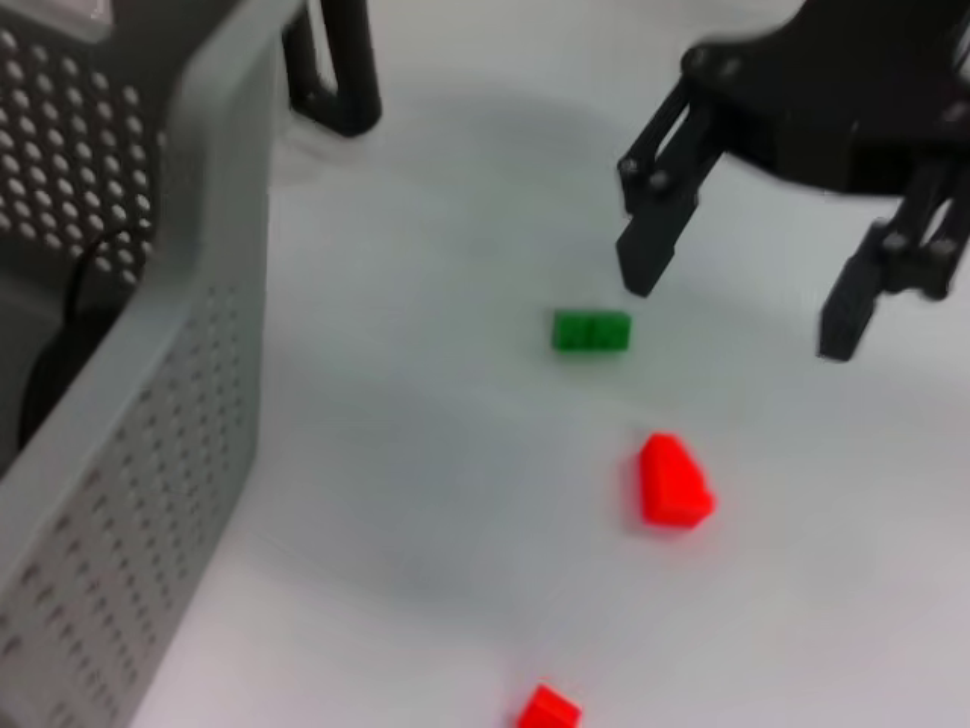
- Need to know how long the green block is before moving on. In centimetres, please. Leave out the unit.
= 3.3
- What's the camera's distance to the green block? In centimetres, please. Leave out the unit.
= 38.3
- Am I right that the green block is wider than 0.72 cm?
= yes
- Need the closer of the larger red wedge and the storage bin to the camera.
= storage bin
